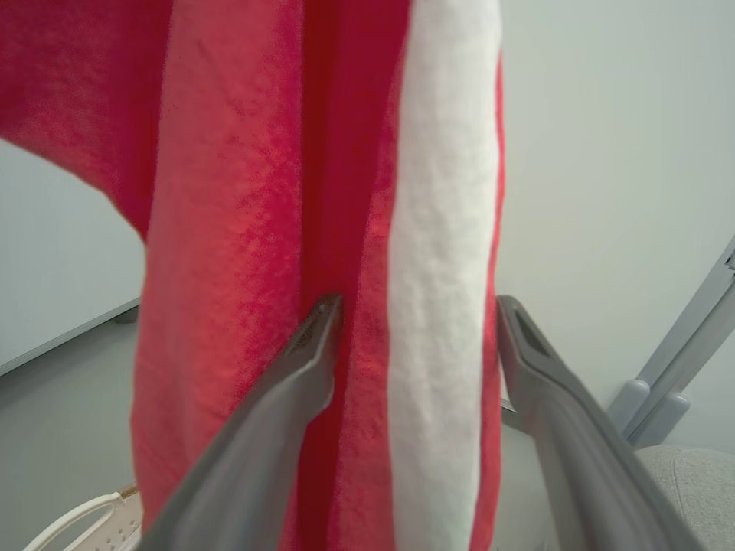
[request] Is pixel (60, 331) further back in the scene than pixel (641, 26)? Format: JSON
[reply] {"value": true}
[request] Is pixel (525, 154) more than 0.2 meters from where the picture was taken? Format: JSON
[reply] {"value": true}
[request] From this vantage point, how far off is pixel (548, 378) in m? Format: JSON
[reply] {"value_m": 0.076}
